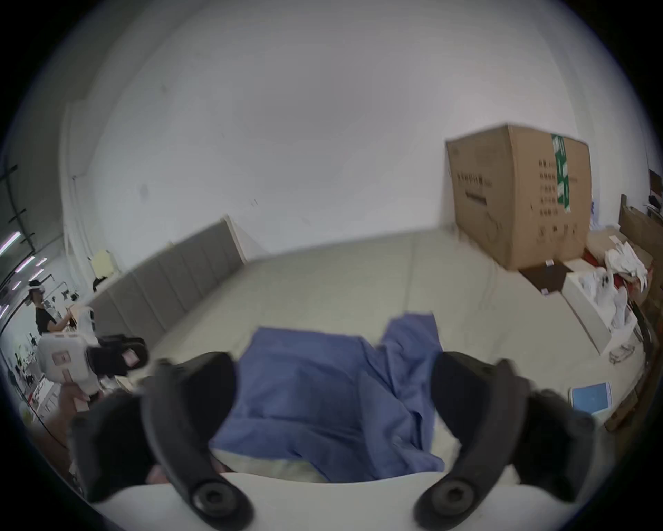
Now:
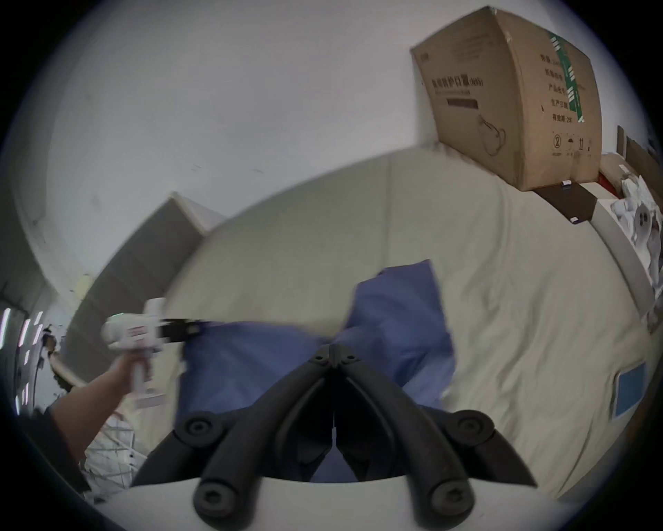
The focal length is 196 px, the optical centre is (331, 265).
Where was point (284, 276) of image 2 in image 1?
[332, 308]
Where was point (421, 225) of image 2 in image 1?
[431, 289]
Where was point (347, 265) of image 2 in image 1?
[380, 307]
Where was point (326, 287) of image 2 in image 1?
[365, 318]
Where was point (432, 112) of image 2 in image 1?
[454, 200]
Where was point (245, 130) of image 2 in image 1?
[306, 186]
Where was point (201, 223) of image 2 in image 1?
[243, 252]
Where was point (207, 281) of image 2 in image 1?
[255, 300]
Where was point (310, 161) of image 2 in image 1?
[352, 225]
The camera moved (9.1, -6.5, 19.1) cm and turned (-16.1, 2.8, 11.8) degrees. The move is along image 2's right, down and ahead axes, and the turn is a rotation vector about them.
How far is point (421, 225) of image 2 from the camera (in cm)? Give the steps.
Match in image 1: (431, 289)
Lens distortion: too large to triangulate
Estimated depth ≈ 38.0 cm
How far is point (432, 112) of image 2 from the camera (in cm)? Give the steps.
Match in image 1: (454, 200)
Lens distortion: too large to triangulate
Estimated depth ≈ 64.2 cm
